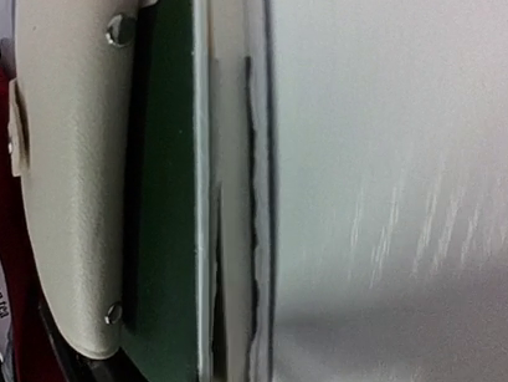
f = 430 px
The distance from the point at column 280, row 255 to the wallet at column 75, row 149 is 6.6 cm.
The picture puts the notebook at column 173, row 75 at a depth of 9.4 cm.
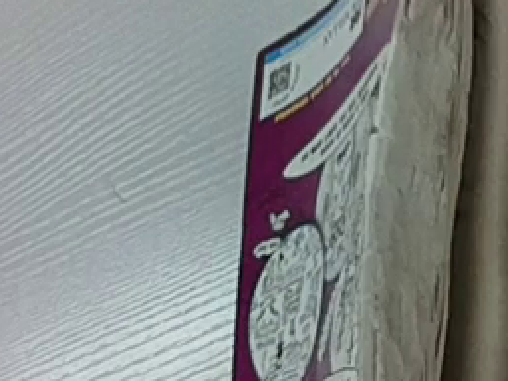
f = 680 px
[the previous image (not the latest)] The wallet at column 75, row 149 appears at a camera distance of 11.4 cm.
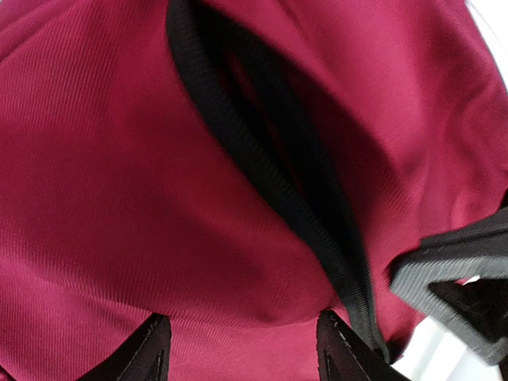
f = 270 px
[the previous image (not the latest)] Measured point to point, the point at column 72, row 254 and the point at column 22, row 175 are 4.5 cm apart.
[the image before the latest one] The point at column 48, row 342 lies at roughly 29.8 cm from the camera.
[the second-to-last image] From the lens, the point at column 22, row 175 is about 30.7 cm away.
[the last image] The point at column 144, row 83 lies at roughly 7.7 cm from the camera.
